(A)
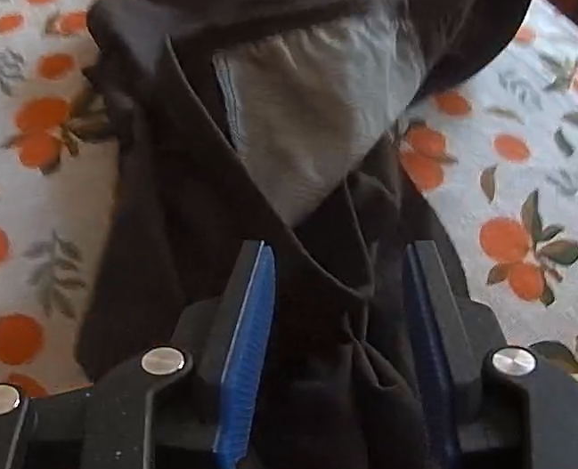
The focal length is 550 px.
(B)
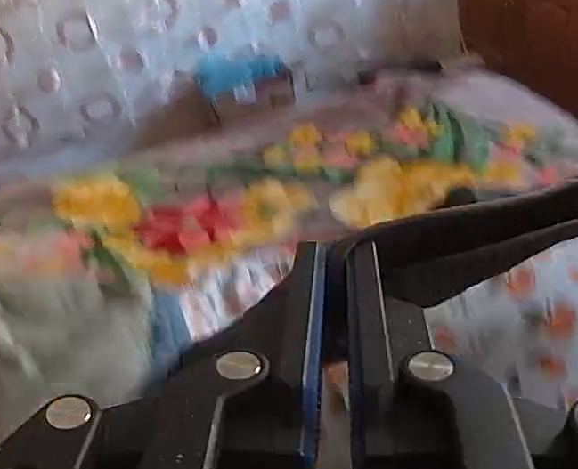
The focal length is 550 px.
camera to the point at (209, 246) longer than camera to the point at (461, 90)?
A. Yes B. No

B. No

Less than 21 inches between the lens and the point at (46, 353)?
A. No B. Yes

B. Yes

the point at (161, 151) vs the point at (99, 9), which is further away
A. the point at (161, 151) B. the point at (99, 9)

B. the point at (99, 9)

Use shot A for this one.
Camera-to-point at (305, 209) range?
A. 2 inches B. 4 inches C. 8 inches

C. 8 inches

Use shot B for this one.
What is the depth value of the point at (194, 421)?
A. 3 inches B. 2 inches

A. 3 inches

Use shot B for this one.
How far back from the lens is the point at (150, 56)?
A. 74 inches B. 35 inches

A. 74 inches

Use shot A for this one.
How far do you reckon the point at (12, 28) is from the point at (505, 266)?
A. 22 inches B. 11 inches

B. 11 inches

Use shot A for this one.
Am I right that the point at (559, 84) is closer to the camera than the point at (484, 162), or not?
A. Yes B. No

B. No

